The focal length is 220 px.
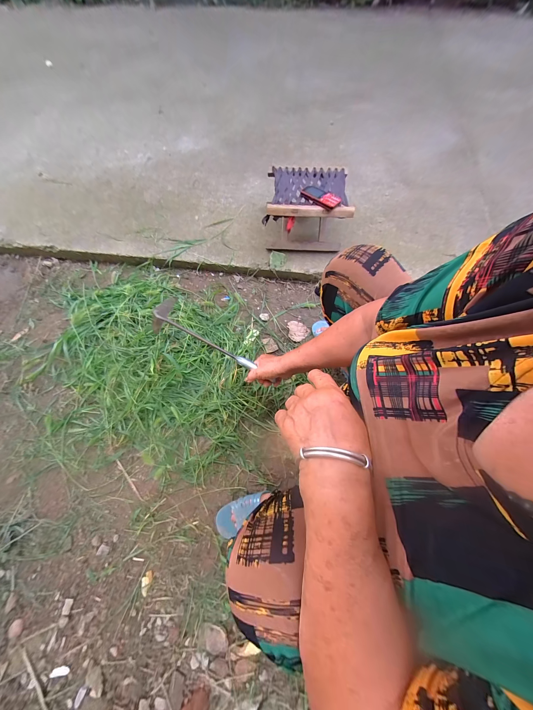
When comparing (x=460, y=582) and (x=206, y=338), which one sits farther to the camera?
(x=206, y=338)

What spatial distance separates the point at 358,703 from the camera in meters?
0.15

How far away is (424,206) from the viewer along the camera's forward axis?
3.202 ft

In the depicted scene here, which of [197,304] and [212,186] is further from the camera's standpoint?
[212,186]

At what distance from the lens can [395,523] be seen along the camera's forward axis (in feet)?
0.61

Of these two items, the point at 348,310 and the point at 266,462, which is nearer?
the point at 348,310

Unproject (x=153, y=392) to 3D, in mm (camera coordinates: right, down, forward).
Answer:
(-329, 108, 652)

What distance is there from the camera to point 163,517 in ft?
1.91

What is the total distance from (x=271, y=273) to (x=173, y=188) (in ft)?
2.15

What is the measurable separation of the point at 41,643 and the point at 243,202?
147.3 cm

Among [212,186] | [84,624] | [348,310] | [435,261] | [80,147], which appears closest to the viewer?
[348,310]

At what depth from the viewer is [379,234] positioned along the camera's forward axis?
914 millimetres

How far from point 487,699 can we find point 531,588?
68mm

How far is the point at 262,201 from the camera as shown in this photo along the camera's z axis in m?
1.00

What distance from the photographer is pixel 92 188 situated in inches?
40.92

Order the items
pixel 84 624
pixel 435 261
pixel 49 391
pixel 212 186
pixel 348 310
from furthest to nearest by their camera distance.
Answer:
pixel 212 186
pixel 435 261
pixel 49 391
pixel 84 624
pixel 348 310

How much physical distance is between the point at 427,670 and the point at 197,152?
1622 millimetres

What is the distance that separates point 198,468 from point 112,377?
38.6cm

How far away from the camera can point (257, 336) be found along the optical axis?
79.3 centimetres

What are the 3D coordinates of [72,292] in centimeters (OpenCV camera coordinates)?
(-74.5, -24.0, 86.3)

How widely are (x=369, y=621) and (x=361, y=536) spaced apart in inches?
2.16

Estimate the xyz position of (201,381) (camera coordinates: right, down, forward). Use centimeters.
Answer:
(-21.0, 8.7, 72.3)

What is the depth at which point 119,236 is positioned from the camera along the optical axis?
0.92 meters
